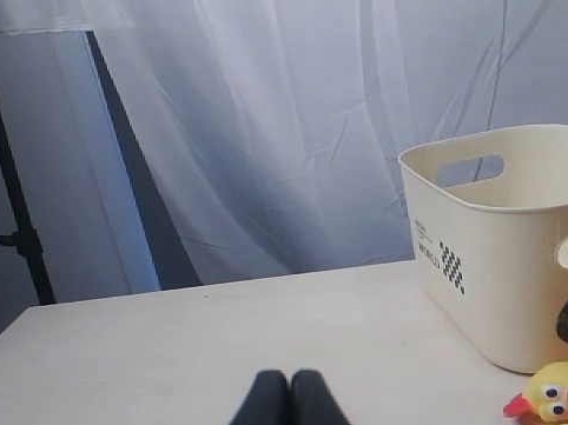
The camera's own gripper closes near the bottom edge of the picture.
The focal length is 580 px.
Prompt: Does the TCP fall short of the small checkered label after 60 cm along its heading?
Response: no

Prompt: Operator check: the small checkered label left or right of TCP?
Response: right

